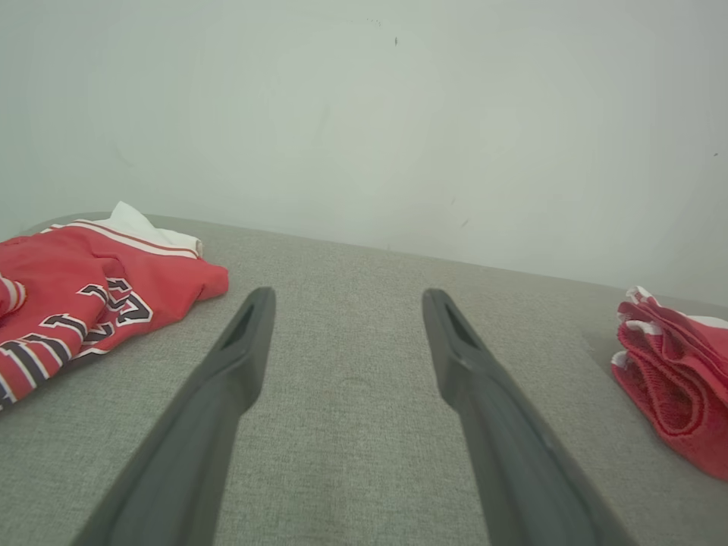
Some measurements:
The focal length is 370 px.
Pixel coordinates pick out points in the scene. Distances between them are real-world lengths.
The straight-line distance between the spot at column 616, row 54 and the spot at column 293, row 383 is 25.7 in.
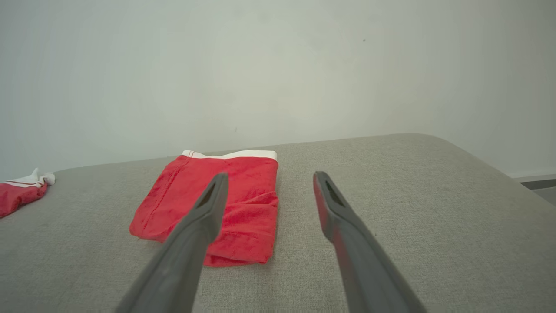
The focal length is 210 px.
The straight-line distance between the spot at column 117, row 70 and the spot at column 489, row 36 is 39.8 in.
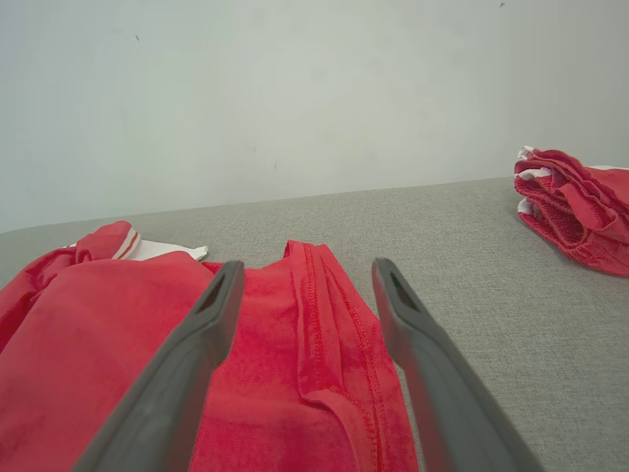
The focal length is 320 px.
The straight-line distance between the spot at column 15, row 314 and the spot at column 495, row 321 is 14.1 in.
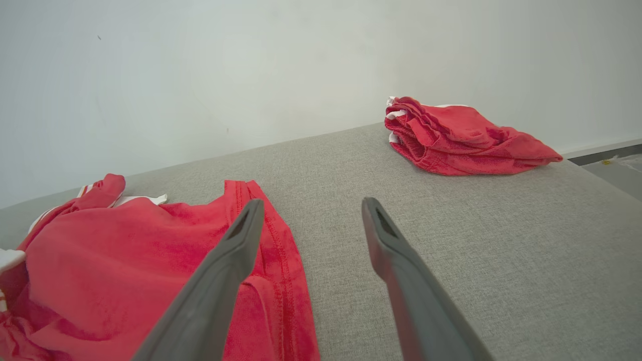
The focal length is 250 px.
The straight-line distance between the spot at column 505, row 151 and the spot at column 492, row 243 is 4.5 in.
